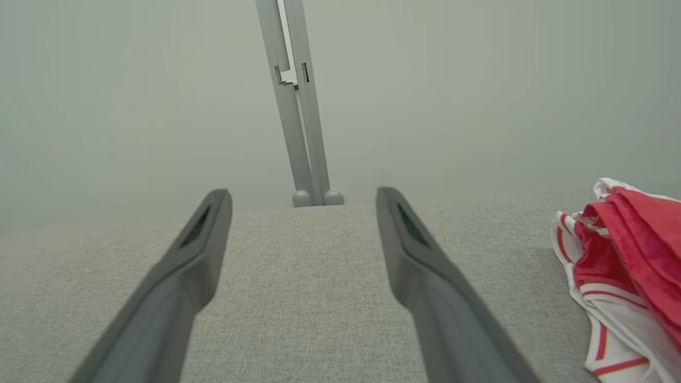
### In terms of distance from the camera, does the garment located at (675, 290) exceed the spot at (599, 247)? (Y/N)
N.

